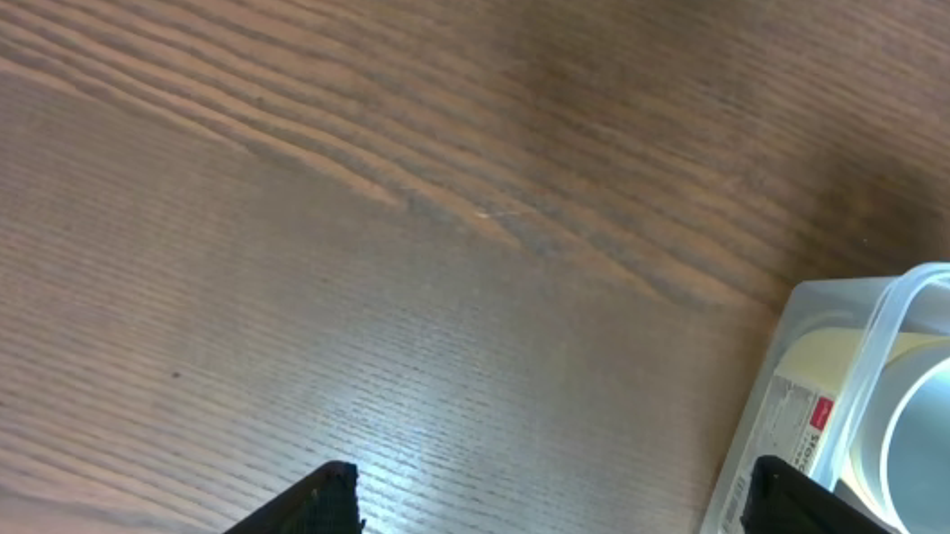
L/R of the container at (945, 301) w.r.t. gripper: right
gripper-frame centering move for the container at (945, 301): 6 in right and 1 in down
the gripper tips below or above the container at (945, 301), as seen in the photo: below
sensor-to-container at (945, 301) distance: 8 in
